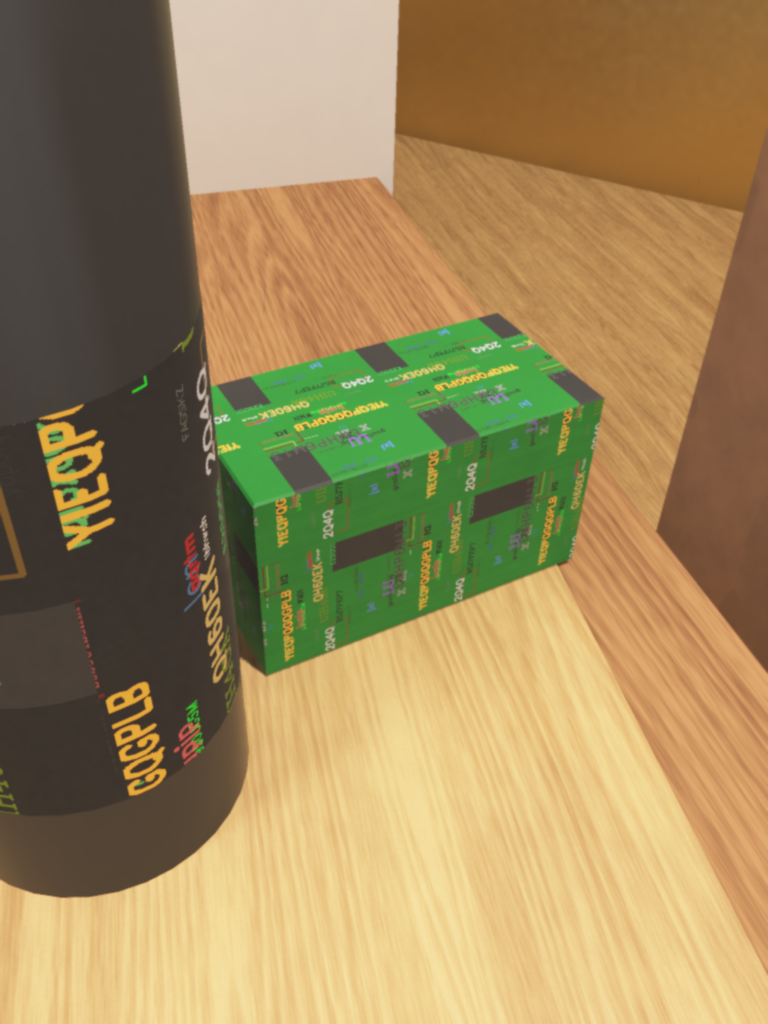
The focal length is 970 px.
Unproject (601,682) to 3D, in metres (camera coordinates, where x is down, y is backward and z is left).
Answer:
(0.057, -0.327, -0.073)

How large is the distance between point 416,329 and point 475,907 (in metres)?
0.316

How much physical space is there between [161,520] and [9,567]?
0.103 feet

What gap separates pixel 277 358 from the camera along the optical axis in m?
0.483

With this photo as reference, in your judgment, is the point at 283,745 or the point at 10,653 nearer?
the point at 10,653

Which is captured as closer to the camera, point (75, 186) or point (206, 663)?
point (75, 186)

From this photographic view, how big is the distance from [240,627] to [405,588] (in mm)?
59

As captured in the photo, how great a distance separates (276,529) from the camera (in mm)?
287

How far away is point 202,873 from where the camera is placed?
272 millimetres

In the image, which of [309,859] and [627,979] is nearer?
[627,979]

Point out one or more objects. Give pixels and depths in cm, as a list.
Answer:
- box (397, 482): 30.1 cm

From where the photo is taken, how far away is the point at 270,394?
321mm

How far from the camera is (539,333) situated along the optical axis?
6.360 ft

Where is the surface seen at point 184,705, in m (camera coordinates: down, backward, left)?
(0.048, -0.239, 0.049)

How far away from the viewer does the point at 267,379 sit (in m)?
0.328

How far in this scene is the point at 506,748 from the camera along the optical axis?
1.004 feet

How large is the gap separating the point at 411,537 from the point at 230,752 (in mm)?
91

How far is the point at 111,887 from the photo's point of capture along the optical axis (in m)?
0.265
